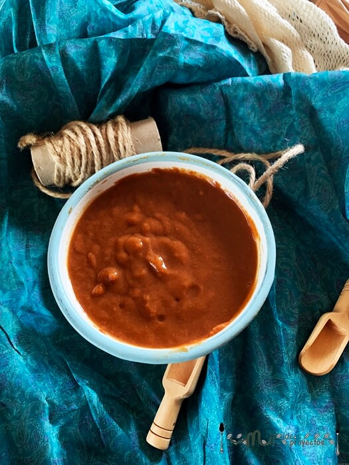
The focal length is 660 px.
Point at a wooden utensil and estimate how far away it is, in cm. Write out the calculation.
Location: (173, 399)
Opposite edges: (153, 446), (190, 360)
Span in pixels = √((190 - 153)² + (446 - 360)²) = 94 px
True span ≈ 5.8 cm
Depth = focal length · true span / span in pixels = 660 · 5.8 / 94 = 40.7 cm
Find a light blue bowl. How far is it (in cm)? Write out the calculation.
Location: (108, 182)
Opposite edges: (50, 278), (271, 232)
Span in pixels = √((271 - 50)² + (278 - 232)²) = 226 px
True span ≈ 13.6 cm
Depth = focal length · true span / span in pixels = 660 · 13.6 / 226 = 39.7 cm
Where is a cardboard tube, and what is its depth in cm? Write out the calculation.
Location: (139, 141)
Opposite edges: (34, 167), (158, 132)
Span in pixels = √((158 - 34)² + (167 - 132)²) = 129 px
True span ≈ 8.4 cm
Depth = focal length · true span / span in pixels = 660 · 8.4 / 129 = 43.0 cm
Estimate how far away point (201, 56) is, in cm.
42.4
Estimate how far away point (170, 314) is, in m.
0.388
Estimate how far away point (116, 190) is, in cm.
41.3
